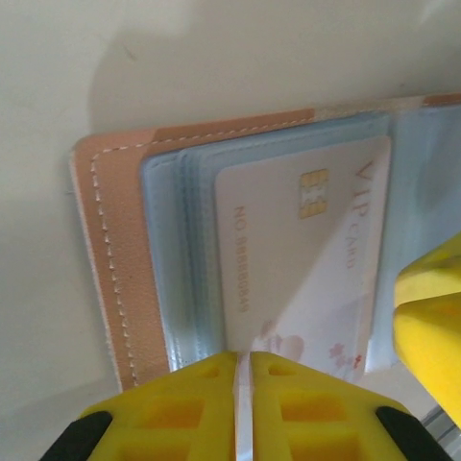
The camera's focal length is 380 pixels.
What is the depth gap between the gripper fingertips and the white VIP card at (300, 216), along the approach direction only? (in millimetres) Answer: 14 millimetres
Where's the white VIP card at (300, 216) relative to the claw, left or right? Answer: right
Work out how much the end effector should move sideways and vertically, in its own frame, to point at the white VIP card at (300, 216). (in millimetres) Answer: 13 millimetres to the right, 36 millimetres up
